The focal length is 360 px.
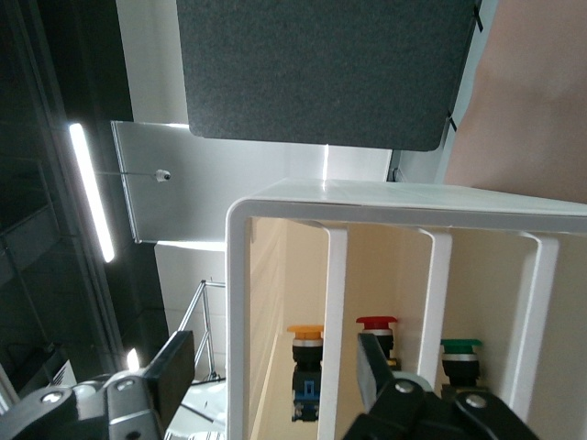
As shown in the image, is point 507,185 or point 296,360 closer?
point 296,360

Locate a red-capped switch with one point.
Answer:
(377,331)

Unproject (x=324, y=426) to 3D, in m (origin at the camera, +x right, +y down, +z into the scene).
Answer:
(0.020, 0.144, 0.250)

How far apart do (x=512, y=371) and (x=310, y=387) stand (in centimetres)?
15.5

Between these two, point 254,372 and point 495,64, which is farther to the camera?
point 495,64

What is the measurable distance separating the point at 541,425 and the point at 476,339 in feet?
0.28

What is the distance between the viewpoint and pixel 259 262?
0.950 ft

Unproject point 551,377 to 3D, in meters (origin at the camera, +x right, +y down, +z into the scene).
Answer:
(0.206, 0.124, 0.285)

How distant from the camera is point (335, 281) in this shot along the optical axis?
22.9 cm

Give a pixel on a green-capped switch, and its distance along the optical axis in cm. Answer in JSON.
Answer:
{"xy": [459, 357], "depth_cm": 29.7}

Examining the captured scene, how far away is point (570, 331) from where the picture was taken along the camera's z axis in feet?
0.90

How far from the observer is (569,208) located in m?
0.23

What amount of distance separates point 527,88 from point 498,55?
106 mm

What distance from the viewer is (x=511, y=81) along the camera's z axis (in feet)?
1.48

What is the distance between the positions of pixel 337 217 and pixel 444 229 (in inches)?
2.77

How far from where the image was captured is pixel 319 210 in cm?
21.8

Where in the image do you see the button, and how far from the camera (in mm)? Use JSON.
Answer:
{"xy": [306, 371], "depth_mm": 306}

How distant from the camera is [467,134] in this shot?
0.57 m

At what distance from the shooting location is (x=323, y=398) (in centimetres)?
24.6

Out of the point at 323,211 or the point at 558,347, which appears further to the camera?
the point at 558,347
